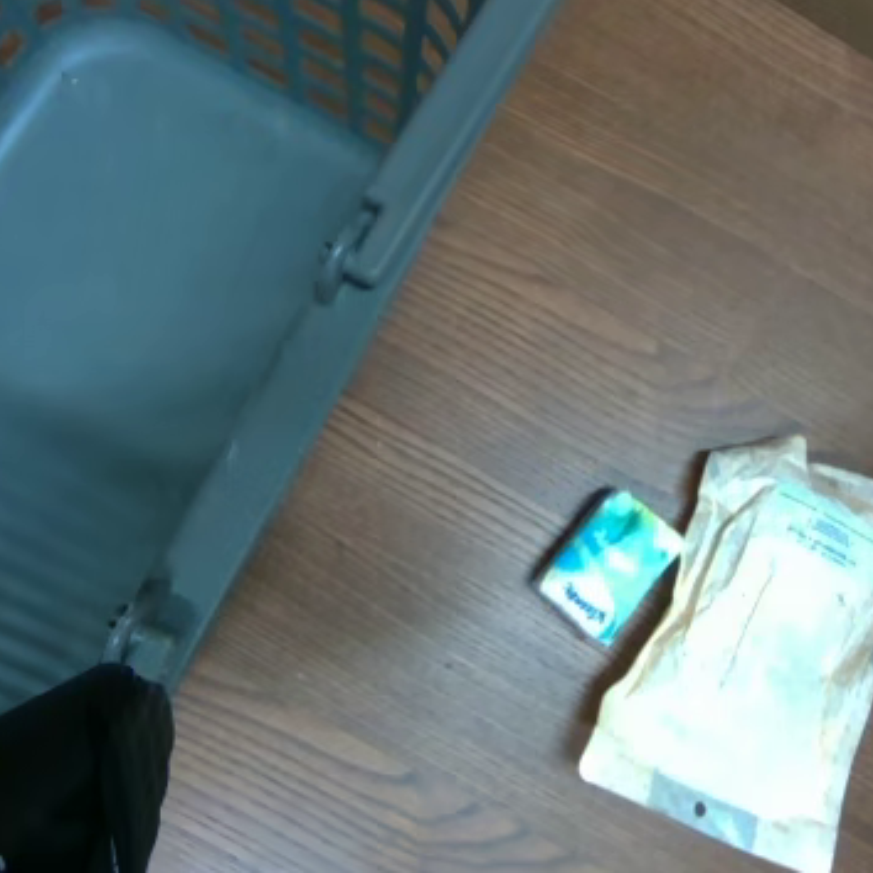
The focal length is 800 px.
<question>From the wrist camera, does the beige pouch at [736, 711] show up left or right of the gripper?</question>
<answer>right</answer>
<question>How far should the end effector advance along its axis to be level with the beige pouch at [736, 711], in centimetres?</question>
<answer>roughly 25.4 centimetres</answer>
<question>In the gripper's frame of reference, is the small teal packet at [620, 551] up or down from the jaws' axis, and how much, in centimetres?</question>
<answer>down by 18.0 centimetres</answer>
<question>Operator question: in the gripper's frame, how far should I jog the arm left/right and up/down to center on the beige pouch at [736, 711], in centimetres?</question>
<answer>right by 10.8 centimetres and down by 25.7 centimetres</answer>
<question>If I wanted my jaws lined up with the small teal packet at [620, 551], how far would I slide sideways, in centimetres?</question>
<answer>right by 4.5 centimetres</answer>
